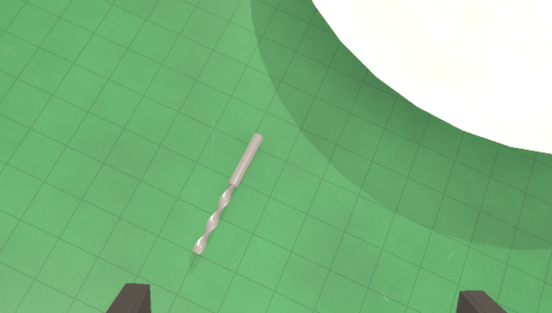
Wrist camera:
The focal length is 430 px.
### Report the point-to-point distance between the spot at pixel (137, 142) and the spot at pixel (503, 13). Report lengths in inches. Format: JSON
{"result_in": 8.3}

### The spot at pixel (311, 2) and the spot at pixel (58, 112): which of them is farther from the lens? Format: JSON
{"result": "spot at pixel (311, 2)"}

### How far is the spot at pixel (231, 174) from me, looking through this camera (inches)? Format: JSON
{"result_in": 8.1}

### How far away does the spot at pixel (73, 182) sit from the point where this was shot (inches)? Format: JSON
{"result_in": 7.6}

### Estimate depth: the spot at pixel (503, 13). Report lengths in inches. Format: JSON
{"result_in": 9.9}

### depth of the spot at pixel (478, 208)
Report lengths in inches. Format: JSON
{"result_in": 8.6}

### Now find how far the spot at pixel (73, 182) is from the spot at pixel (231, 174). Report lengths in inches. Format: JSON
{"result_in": 2.9}

